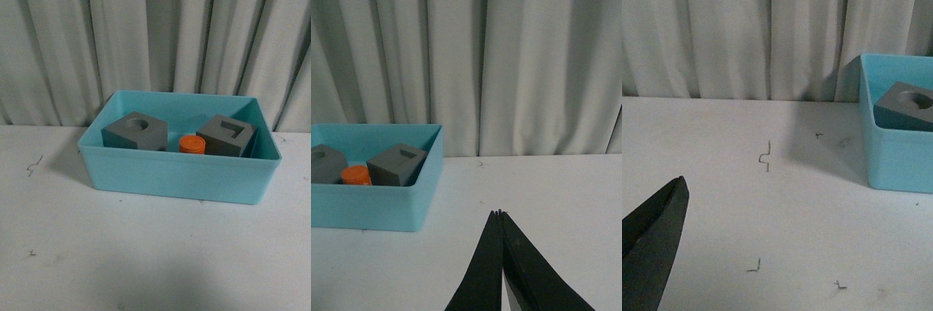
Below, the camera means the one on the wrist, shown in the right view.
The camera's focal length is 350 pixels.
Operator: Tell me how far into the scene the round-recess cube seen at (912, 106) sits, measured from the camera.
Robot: 49.5 cm.
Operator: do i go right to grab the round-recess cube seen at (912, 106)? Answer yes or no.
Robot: Yes.
